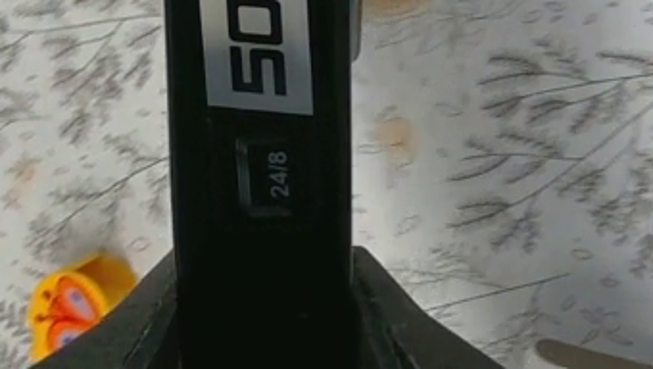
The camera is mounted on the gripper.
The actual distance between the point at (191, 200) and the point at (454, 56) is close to 24 centimeters.
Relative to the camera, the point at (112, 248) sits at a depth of 38 centimeters.
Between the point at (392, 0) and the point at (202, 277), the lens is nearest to the point at (202, 277).
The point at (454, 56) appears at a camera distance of 33 centimeters.
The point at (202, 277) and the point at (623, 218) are 25 centimeters apart.
